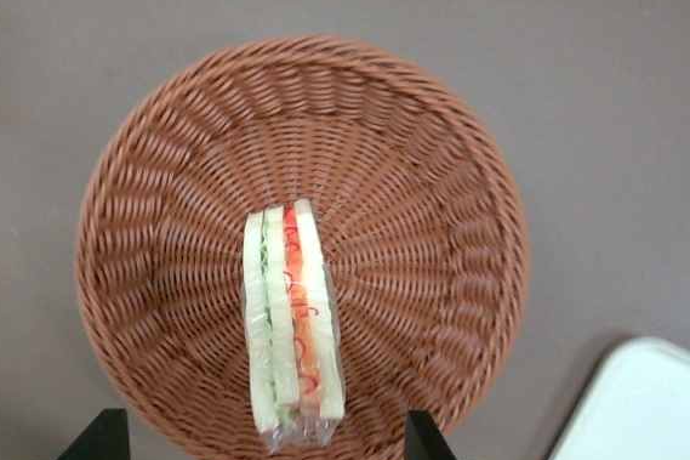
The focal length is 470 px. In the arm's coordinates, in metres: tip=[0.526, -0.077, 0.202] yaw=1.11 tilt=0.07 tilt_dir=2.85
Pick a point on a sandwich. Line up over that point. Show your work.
Sandwich: at (292, 322)
Going straight down, the gripper lands at: (284, 346)
Offset right in the image ≈ 0.005 m
Offset up in the image ≈ 0.011 m
Image right, in the arm's axes = (cos(yaw), sin(yaw)) = (cos(1.11), sin(1.11)) = (0.445, 0.896)
Image up, in the arm's axes = (-sin(yaw), cos(yaw)) = (-0.896, 0.445)
Move = offset right × image right + offset up × image up = 0.005 × (0.445, 0.896) + 0.011 × (-0.896, 0.445) = (-0.008, 0.009) m
New position = tip + move = (0.526, -0.077) + (-0.008, 0.009) = (0.518, -0.068) m
Length of the move = √((-0.008)² + 0.009²) = 0.012 m
Lined up already (within 0.02 m)? 0.012 < 0.02, so yes
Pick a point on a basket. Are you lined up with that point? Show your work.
Basket: at (158, 213)
Going straight down, the gripper lands at: (284, 346)
Offset right in the image ≈ -0.095 m
Offset up in the image ≈ 0.075 m
Image right, in the arm's axes = (cos(yaw), sin(yaw)) = (cos(1.11), sin(1.11)) = (0.445, 0.896)
Image up, in the arm's axes = (-sin(yaw), cos(yaw)) = (-0.896, 0.445)
Move = offset right × image right + offset up × image up = -0.095 × (0.445, 0.896) + 0.075 × (-0.896, 0.445) = (-0.109, -0.052) m
New position = tip + move = (0.526, -0.077) + (-0.109, -0.052) = (0.417, -0.129) m
Length of the move = √((-0.109)² + (-0.052)²) = 0.121 m
Lined up (within 0.02 m)? 0.121 ≥ 0.02, so no
